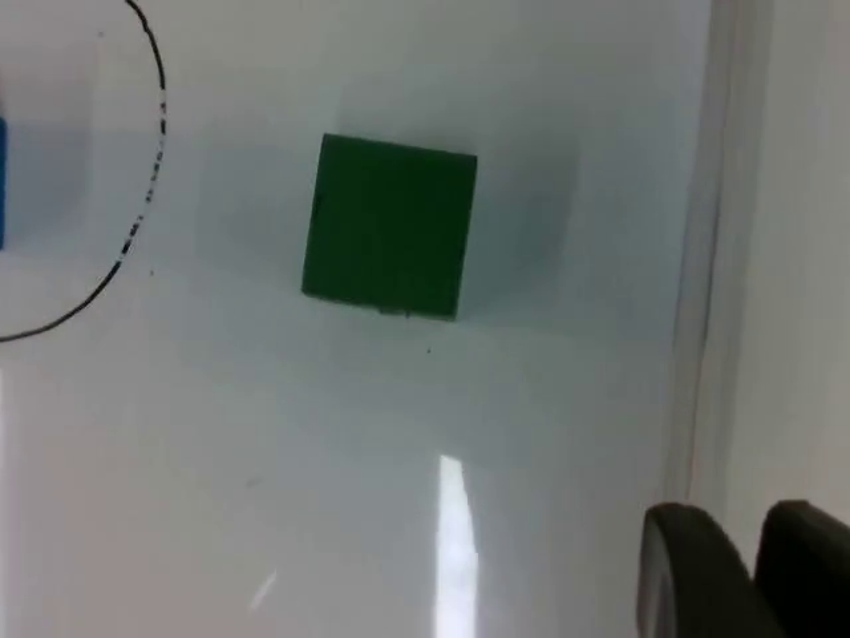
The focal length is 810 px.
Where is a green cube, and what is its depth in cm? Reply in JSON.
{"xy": [391, 226], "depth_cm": 24.4}
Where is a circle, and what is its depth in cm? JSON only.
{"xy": [160, 105], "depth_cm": 30.3}
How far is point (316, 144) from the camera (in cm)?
29.9
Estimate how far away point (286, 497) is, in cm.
29.1
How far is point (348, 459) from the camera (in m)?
0.291
